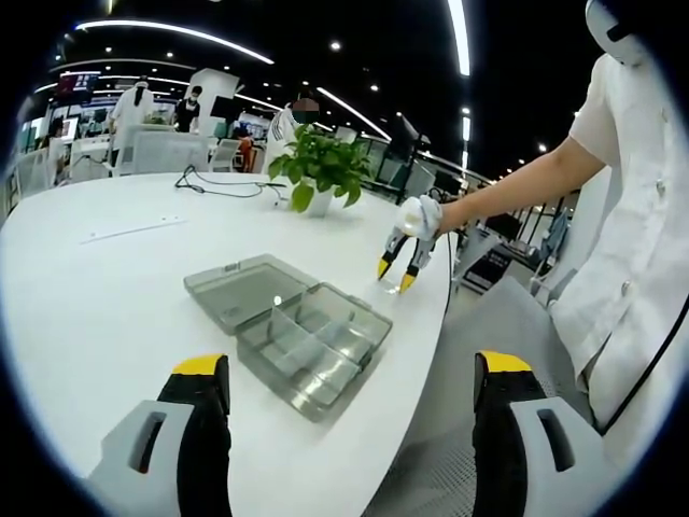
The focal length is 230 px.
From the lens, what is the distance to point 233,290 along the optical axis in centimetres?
26.8

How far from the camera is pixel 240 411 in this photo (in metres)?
0.153

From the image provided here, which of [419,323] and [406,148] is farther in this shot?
[406,148]

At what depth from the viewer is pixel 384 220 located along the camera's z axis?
1096 millimetres

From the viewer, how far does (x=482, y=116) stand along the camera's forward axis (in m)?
3.045

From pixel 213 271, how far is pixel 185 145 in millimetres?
1022

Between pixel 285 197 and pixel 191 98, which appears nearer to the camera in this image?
pixel 285 197

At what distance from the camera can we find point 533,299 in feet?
0.795

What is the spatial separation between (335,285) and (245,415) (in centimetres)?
28.3

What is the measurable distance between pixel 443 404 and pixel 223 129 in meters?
4.098

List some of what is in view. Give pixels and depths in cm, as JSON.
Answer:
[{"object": "box", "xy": [311, 338], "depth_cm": 27.2}]

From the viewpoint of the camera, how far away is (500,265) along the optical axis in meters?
2.500

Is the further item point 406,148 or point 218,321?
point 406,148

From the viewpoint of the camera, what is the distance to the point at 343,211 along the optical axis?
97.4 cm

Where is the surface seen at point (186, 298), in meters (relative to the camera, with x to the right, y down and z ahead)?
(-0.218, 0.056, 0.245)

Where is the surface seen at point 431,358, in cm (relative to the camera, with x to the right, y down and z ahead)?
(12.5, 15.3, 30.5)

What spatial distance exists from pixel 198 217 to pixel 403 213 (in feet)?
1.568

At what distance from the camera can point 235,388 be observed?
0.173 m
